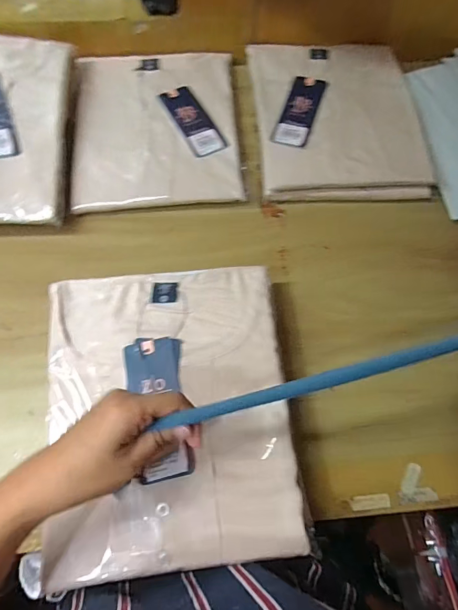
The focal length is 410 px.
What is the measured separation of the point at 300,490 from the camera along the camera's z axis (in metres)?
0.33

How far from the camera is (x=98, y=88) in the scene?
1.811 ft

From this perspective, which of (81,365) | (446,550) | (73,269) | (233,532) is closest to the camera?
(233,532)

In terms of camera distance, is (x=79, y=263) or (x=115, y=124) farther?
(x=115, y=124)

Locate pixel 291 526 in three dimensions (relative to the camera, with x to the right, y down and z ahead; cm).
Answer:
(4.9, 17.3, 31.8)

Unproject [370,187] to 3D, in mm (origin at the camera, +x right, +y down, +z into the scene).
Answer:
(169, -140, 486)

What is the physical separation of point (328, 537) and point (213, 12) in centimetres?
122.3

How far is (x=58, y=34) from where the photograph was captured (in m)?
0.56

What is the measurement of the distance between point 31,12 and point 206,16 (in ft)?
0.75

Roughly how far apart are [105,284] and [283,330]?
0.20 m

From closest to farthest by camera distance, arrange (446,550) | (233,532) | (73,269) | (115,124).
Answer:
1. (233,532)
2. (73,269)
3. (115,124)
4. (446,550)

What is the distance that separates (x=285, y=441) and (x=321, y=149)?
1.138 feet

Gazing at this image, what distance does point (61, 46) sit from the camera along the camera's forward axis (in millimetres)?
521

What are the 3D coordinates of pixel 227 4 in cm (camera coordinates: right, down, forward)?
(-0.2, -40.4, 54.8)

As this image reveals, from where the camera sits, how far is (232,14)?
560 mm

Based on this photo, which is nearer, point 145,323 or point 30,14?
point 145,323

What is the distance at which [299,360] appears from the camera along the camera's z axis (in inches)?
17.16

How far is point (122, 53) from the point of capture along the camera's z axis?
58.1 cm

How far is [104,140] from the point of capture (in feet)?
1.69

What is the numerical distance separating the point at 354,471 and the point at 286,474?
0.11 meters

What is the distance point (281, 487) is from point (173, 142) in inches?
16.30

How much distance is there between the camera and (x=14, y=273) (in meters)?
0.46

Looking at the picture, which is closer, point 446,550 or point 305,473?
point 305,473
